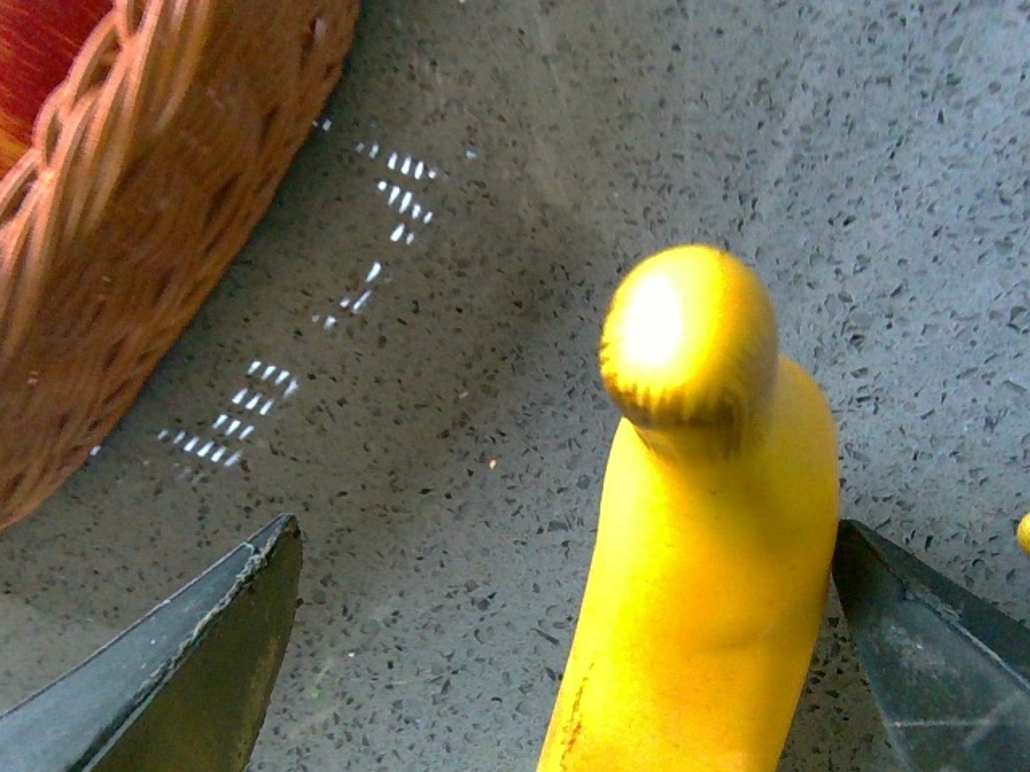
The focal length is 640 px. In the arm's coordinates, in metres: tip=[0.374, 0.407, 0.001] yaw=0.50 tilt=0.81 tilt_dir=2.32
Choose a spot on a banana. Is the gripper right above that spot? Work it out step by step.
Banana: at (708, 547)
Going straight down, the gripper lands at: (598, 544)
Error right in the image: about 0.021 m
Error up in the image: about -0.001 m
Image right, in the arm's axes = (cos(yaw), sin(yaw)) = (cos(0.50), sin(0.50)) = (0.878, 0.479)
Image up, in the arm's axes = (-sin(yaw), cos(yaw)) = (-0.479, 0.878)
Move = error right * image right + error up * image up = 0.021 * (0.878, 0.479) + (-0.001) * (-0.479, 0.878) = (0.019, 0.009) m
Goal = tip + move = (0.374, 0.407) + (0.019, 0.009) = (0.393, 0.416) m
Length of the move = sqrt(0.019^2 + 0.009^2) = 0.021 m
Lined up (within 0.02 m)? 0.021 >= 0.02, so no
